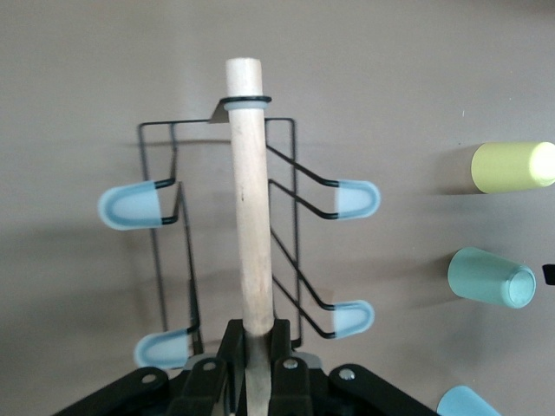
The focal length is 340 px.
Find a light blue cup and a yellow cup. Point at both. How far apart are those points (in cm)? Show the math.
Light blue cup: pixel (480, 276), depth ≈ 43.9 cm
Yellow cup: pixel (506, 166), depth ≈ 43.6 cm
Difference across the image ≈ 14.8 cm
Depth difference = 43.9 - 43.6 = 0.3 cm
Distance = √(difference across the image² + depth difference²) = √(14.8² + 0.3²) = 14.8 cm
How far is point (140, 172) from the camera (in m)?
0.35
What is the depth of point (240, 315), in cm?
39.5
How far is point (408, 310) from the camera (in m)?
0.47
